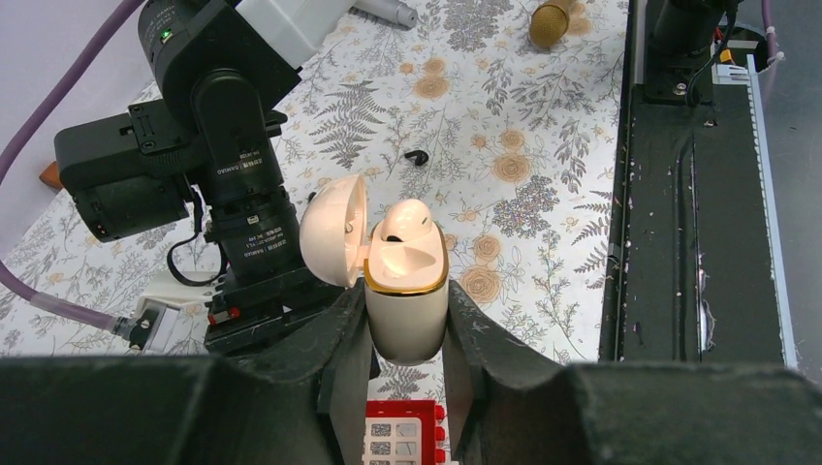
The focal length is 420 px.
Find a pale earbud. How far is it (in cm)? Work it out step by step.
Position in the image: (409, 223)
Edge pixels: (382, 228), (429, 213)
Span in pixels = √((429 - 382)² + (228 - 213)²) = 49 px
Actual span ≈ 1.6 cm
Depth = focal length × actual span / span in pixels = 420 × 1.6 / 49 = 13.7 cm
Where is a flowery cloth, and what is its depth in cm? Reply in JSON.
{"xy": [443, 87], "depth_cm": 55.2}
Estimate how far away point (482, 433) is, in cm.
6.8
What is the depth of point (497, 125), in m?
0.504
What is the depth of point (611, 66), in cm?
52.3
